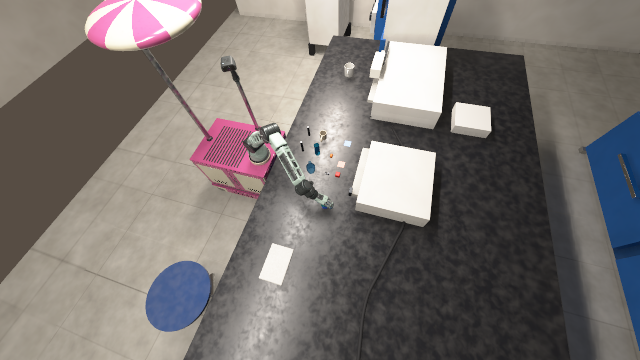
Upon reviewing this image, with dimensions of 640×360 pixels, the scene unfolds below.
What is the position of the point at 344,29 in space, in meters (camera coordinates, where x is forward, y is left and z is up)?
(3.698, -0.375, 2.301)

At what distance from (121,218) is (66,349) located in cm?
117.2

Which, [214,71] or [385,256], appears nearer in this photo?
[385,256]

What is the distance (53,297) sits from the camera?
227.0 centimetres

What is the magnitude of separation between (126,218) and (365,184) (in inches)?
104.20

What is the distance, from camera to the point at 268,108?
3.303 metres

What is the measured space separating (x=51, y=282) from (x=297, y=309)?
267.3 cm

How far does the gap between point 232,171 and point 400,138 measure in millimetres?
1436

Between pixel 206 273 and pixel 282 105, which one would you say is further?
pixel 282 105

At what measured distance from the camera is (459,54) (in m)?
2.334

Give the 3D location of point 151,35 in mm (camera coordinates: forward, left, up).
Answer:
(1141, 795, 681)

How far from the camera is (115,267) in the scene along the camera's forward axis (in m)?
2.370

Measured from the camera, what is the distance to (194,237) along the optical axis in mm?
2466

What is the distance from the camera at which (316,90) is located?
2221 millimetres

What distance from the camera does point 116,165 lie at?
2994mm

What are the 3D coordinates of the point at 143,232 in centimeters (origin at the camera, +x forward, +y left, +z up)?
(253.1, 184.7, -54.9)

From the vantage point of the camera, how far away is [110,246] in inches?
97.63

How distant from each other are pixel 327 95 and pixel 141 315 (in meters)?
2.563

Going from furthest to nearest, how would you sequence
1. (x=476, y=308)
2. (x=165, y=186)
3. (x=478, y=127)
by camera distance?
1. (x=165, y=186)
2. (x=478, y=127)
3. (x=476, y=308)

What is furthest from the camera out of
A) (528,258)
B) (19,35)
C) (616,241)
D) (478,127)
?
(19,35)

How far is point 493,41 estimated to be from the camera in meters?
3.684

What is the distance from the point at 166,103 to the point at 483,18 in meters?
4.760

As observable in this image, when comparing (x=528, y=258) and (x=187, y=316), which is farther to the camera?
(x=187, y=316)
